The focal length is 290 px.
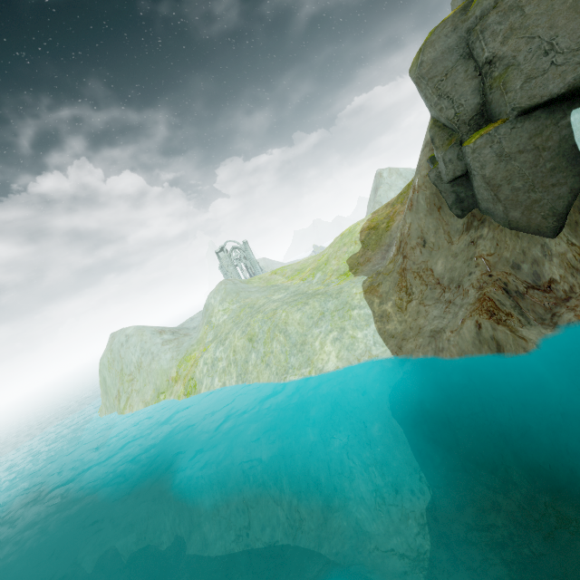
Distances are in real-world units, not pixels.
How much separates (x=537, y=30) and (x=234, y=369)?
996 inches

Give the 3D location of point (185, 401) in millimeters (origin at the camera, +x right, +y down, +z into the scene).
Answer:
(-9593, 10174, 26578)

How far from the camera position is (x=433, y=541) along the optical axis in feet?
36.9

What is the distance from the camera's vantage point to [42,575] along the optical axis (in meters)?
25.4

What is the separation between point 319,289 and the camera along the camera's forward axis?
25.9 meters

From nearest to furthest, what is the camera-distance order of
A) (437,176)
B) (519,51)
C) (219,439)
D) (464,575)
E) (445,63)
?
1. (464,575)
2. (519,51)
3. (445,63)
4. (437,176)
5. (219,439)

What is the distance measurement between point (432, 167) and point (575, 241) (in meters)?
7.78

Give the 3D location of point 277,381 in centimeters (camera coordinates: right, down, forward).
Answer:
(-84, 627, 1995)

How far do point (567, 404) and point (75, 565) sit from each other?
110ft

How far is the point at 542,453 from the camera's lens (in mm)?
10727

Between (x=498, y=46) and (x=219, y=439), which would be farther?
(x=219, y=439)

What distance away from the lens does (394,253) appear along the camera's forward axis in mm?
19172

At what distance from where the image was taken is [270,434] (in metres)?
17.9

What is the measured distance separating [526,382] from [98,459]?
3666 cm

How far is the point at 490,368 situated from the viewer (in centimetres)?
1202

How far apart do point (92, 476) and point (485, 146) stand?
4018 centimetres

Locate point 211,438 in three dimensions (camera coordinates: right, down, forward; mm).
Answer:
(-5846, 11049, 21625)

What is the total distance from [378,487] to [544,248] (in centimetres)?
1274

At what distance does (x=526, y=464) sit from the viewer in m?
11.1

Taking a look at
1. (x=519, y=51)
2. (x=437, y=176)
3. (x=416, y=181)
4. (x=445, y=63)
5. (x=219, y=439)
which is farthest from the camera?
(x=219, y=439)

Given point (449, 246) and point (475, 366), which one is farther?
point (449, 246)

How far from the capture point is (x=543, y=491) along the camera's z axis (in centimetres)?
1050

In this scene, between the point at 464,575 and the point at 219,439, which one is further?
the point at 219,439
